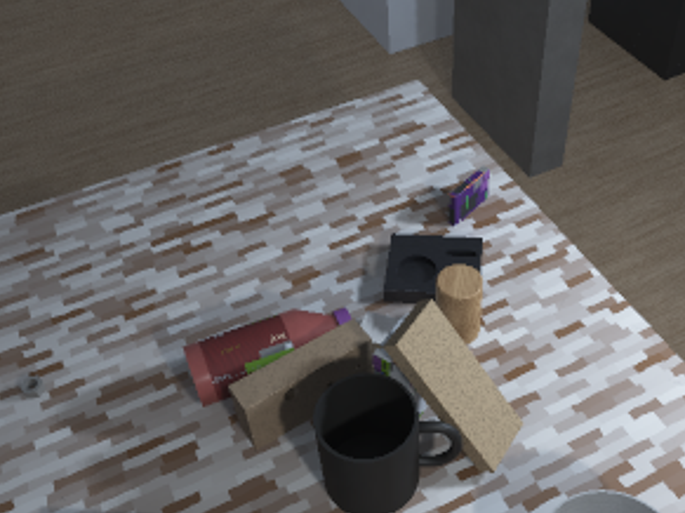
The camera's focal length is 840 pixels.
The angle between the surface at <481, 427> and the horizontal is 50°.
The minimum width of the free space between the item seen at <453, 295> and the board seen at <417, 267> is 0.8 cm.
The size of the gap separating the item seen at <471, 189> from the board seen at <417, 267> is 3.3 cm.
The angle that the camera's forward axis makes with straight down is 44°.
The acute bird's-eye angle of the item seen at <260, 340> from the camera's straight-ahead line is 73°.
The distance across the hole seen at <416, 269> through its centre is 4.2 cm.
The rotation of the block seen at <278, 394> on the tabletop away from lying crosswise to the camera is 32°.
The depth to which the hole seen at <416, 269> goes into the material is 0.9 cm.
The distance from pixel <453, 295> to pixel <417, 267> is 12.0 cm.
